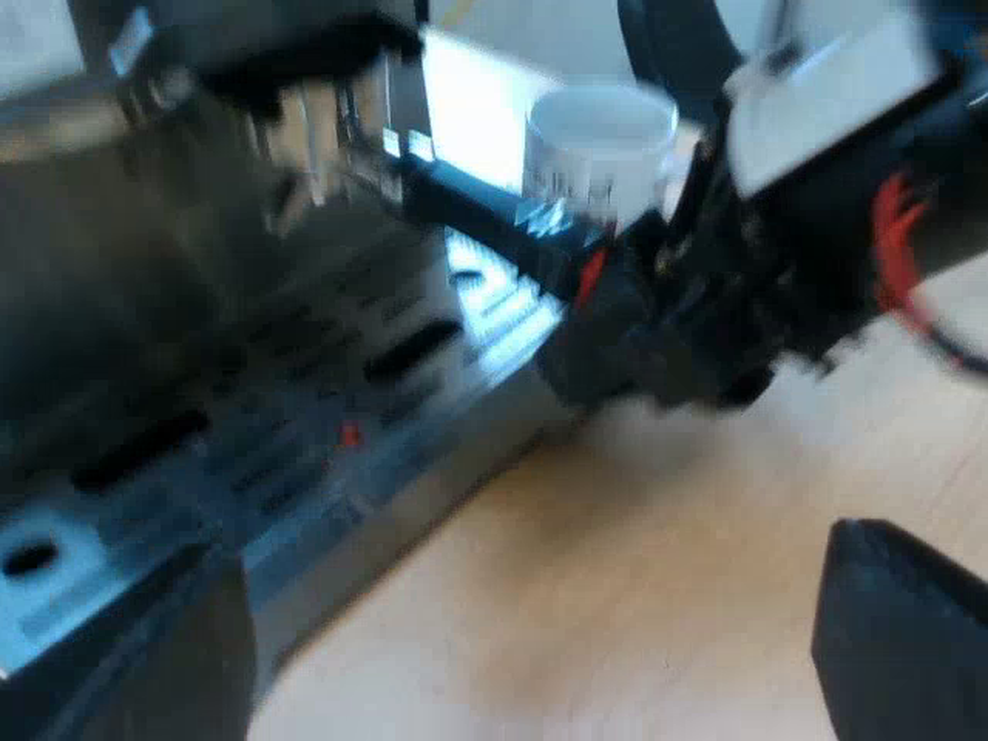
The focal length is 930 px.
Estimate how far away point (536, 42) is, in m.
1.58
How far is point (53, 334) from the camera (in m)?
0.35
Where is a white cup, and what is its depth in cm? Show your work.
Location: (619, 153)
Edge pixels: (527, 138), (668, 165)
Size in pixels = √((668 - 527)² + (165 - 138)²) = 144 px
Real size ≈ 7.4 cm
Distance = focal length × real size / size in pixels = 930 × 7.4 / 144 = 47.8 cm
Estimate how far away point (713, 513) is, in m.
0.42
